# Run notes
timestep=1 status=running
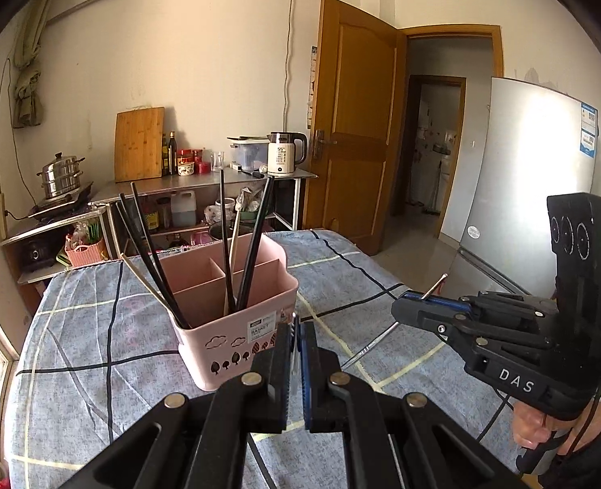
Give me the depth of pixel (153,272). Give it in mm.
Approx. 175mm.
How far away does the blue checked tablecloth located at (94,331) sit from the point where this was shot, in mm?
Approx. 277mm.
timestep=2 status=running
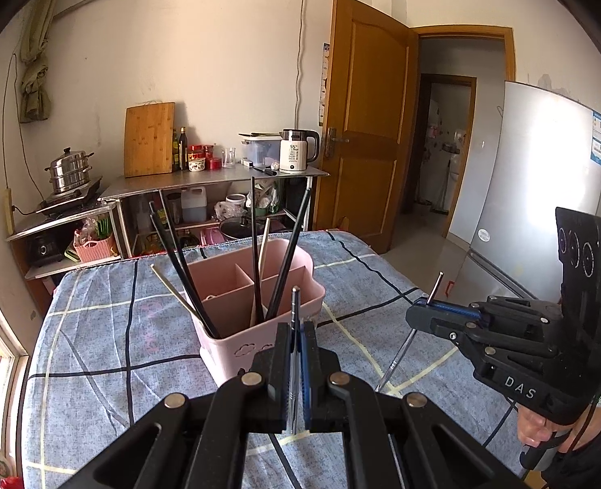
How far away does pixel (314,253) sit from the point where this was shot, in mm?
Approx. 576mm.
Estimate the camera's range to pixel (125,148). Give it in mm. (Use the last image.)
Approx. 1099mm.
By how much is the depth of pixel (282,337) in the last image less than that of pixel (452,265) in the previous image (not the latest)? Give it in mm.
841mm.
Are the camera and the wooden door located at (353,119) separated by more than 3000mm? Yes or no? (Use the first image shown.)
No.
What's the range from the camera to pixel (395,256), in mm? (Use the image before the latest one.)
Approx. 2154mm.
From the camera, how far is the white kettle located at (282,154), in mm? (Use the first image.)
Approx. 1218mm.
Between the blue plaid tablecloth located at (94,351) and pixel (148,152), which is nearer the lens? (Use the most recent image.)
The blue plaid tablecloth located at (94,351).
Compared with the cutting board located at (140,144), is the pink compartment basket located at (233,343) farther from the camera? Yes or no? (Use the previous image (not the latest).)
No.
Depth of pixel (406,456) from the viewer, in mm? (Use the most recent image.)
Approx. 46mm.
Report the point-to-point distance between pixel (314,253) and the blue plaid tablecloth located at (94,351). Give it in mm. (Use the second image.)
Approx. 489mm.
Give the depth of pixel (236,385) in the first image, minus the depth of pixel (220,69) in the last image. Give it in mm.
-1121mm.
